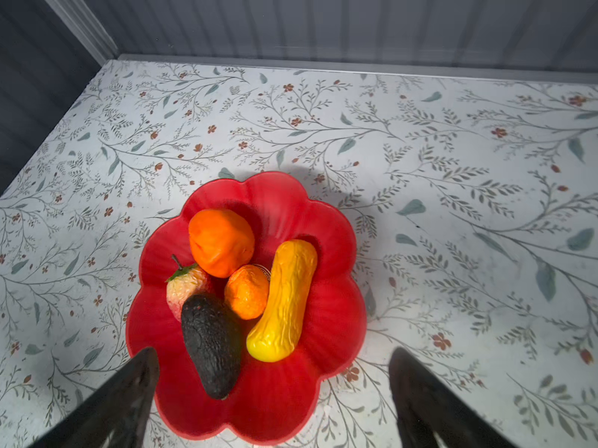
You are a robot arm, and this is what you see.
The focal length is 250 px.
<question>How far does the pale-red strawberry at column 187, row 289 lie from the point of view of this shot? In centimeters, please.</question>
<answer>25.5 cm</answer>
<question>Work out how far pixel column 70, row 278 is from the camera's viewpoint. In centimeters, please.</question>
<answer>34.4 cm</answer>
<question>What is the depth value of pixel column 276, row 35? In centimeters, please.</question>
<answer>44.6 cm</answer>
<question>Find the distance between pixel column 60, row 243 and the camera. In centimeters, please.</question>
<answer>37.3 cm</answer>
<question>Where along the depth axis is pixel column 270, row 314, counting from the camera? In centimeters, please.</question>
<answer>24.2 cm</answer>
